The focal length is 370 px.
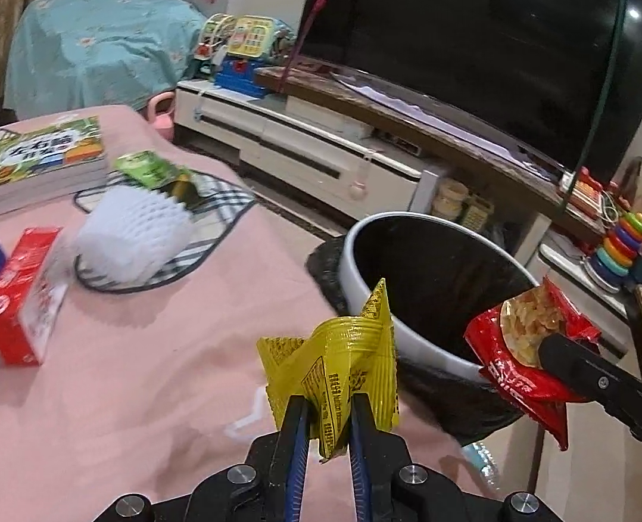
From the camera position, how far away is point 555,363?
0.136 metres

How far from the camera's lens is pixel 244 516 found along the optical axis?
0.199 ft

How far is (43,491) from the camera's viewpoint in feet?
0.380

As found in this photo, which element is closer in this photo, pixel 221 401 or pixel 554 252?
pixel 221 401

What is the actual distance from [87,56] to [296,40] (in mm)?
882

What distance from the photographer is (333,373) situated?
10.1cm

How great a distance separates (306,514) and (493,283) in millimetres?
296

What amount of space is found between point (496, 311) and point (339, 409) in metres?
0.109

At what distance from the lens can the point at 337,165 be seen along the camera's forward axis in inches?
46.18

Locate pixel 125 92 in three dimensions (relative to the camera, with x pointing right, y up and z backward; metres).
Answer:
(-0.830, 0.755, -1.308)

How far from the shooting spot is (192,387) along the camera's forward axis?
190 mm

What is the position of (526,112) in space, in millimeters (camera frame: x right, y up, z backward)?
(624, 481, -947)

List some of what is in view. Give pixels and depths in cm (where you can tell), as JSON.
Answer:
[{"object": "crumpled yellow wrapper", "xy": [336, 362], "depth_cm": 10.3}, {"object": "pink tablecloth", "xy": [104, 398], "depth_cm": 16.9}, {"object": "green wrapper", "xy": [146, 168], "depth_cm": 32.7}, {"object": "white foam net", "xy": [134, 237]}, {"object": "red box", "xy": [24, 297], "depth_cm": 15.5}, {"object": "red bag", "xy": [527, 338], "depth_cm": 15.2}]

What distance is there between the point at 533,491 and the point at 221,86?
5.694 feet

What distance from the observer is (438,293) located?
38.6 cm

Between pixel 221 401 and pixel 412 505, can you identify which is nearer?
pixel 412 505

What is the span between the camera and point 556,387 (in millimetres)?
134

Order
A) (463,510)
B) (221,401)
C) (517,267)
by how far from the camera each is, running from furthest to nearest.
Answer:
(517,267)
(221,401)
(463,510)
